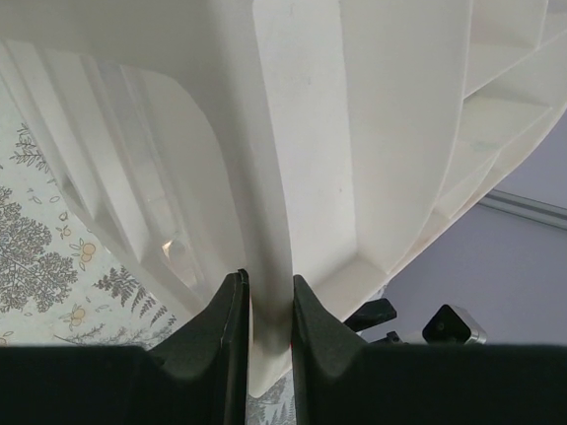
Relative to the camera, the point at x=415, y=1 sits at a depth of 15.1 centimeters.
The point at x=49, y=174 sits 30.7 centimeters from the camera.
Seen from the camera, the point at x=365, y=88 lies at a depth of 18.1 centimeters.
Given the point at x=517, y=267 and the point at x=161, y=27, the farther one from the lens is the point at x=517, y=267.
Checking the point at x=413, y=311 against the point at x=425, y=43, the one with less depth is the point at x=425, y=43.
